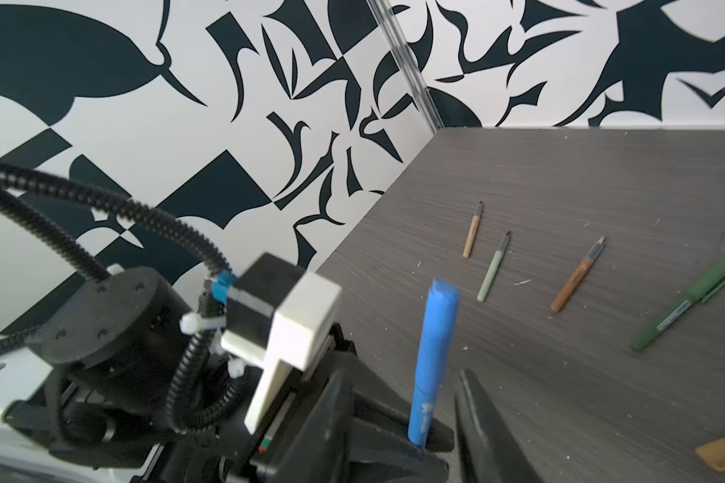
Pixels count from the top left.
**Question:** Someone sees this photo reflected in a mirror. Which half, left or right, should they look at to find the pale green pen seen at (499,253)?
**Answer:** left

**Question:** Pushing the dark green pen seen at (712,282) away from the tan pen seen at (579,274): left or right, camera view?
**Answer:** right

**Question:** If the gripper visits the pale green pen seen at (499,253) and then comes home, is the outward part of the trip rightward as seen from the wrist camera?
**Answer:** yes

**Question:** In a photo editor, should I drag the tan pen seen at (579,274) left or right to bring it horizontally closer to the dark green pen seen at (712,282)?
**Answer:** right

**Question:** In a depth map from this camera where larger values mean farther, would the dark green pen seen at (712,282) have a larger value than the pale green pen seen at (499,253)?
**Answer:** no

